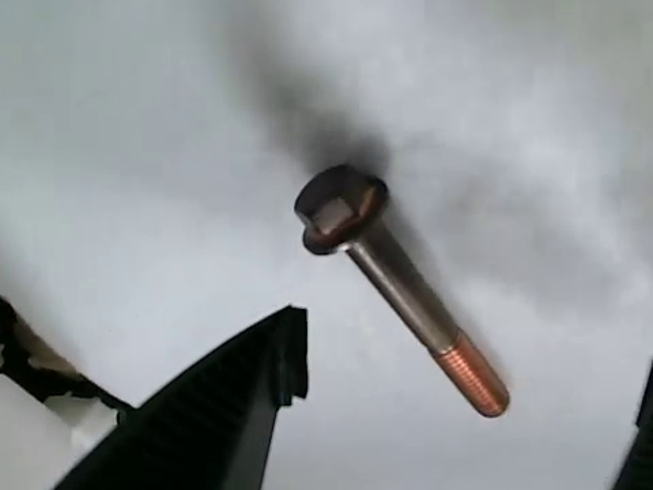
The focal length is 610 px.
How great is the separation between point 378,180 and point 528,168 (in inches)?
1.20

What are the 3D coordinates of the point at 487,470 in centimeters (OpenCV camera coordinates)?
(4.8, 6.7, 18.4)

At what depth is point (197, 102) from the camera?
0.138m

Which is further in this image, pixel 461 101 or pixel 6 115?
pixel 6 115

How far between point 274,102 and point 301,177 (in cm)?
1.9

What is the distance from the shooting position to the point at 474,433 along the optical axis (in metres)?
0.176

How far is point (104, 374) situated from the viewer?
0.225 m

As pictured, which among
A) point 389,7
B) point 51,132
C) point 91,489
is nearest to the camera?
point 91,489

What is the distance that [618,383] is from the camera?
147mm

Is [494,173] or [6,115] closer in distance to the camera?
[494,173]

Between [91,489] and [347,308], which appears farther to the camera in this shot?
[347,308]

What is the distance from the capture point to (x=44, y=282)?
201 millimetres

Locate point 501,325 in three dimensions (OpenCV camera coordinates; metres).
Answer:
(0.042, 0.020, 0.148)

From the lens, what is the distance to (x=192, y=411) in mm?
100

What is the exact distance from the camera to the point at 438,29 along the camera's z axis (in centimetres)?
11.1

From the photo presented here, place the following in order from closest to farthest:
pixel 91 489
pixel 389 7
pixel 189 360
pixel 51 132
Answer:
1. pixel 91 489
2. pixel 389 7
3. pixel 51 132
4. pixel 189 360

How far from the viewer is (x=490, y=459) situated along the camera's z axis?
18.1 centimetres

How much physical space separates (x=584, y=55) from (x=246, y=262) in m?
0.096

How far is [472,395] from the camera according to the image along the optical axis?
0.154m

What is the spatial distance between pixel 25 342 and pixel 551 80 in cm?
20.3

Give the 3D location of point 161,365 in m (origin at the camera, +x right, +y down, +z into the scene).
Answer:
(-0.056, 0.041, 0.209)

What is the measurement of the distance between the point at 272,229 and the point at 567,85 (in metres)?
0.076

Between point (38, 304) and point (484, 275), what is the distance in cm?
15.1
